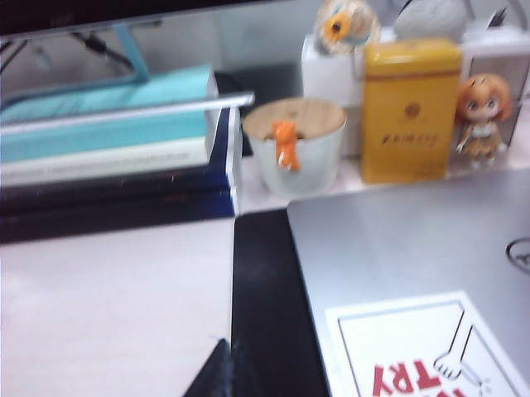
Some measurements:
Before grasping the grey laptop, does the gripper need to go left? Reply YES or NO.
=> NO
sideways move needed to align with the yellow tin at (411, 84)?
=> Right by 134 millimetres
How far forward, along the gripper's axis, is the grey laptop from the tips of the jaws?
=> 176 millimetres
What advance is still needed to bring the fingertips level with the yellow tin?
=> 294 millimetres
